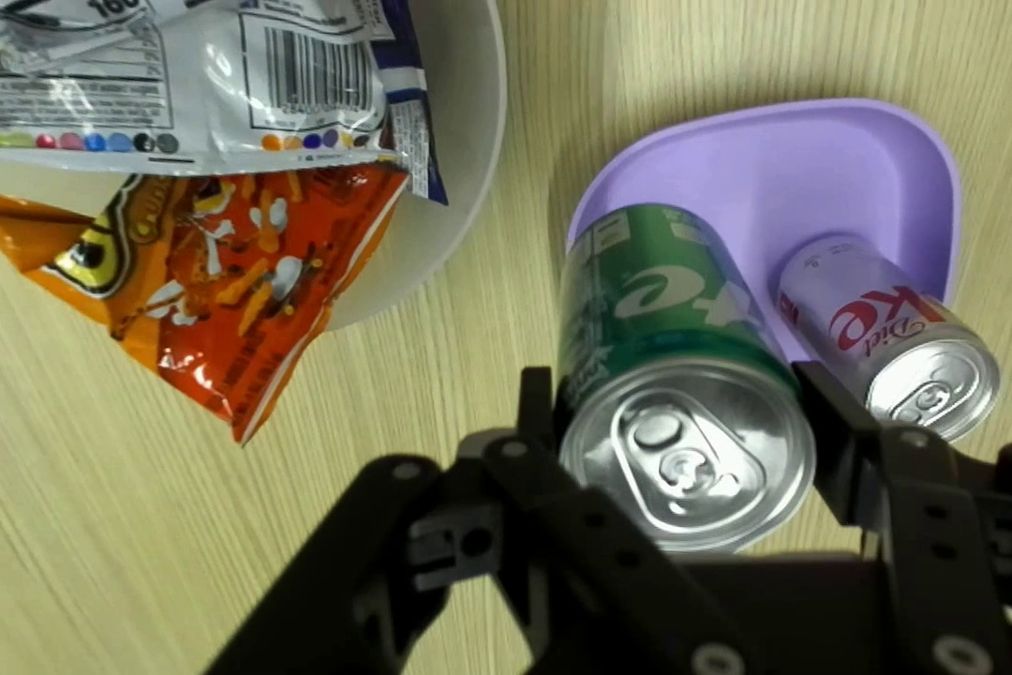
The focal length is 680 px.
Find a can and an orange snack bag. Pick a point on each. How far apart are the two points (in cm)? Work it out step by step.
Can: pixel (892, 343), depth: about 26.3 cm
Orange snack bag: pixel (209, 268), depth: about 23.7 cm
Offset across the image: about 25.1 cm
Depth offset = 26.3 - 23.7 = 2.6 cm
Total distance = sqrt(offset across the image^2 + depth offset^2) = sqrt(25.1^2 + 2.6^2) = 25.2 cm
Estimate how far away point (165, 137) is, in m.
0.211
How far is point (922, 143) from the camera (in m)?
0.305
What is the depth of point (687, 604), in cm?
7.6
